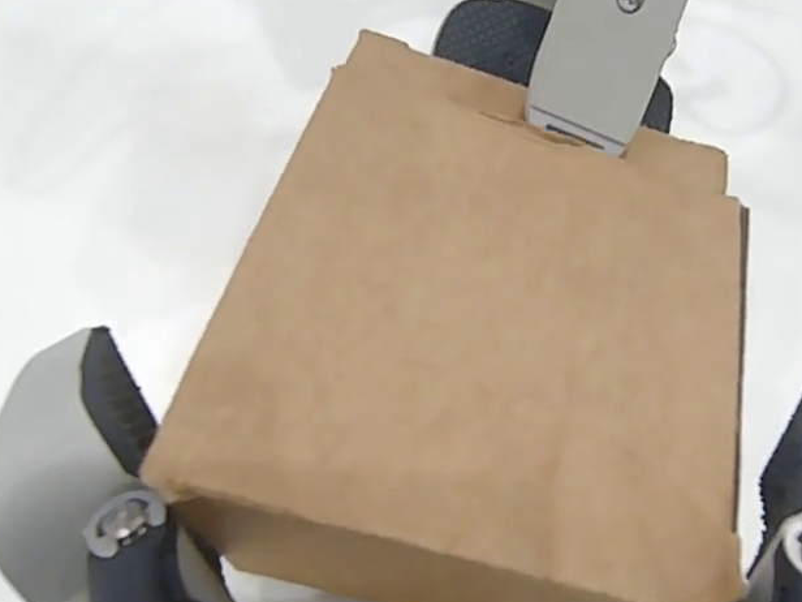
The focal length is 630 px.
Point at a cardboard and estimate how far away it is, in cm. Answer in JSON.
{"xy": [462, 381], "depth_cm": 9.0}
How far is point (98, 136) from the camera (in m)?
0.185
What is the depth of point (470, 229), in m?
0.103
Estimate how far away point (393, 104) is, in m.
0.112
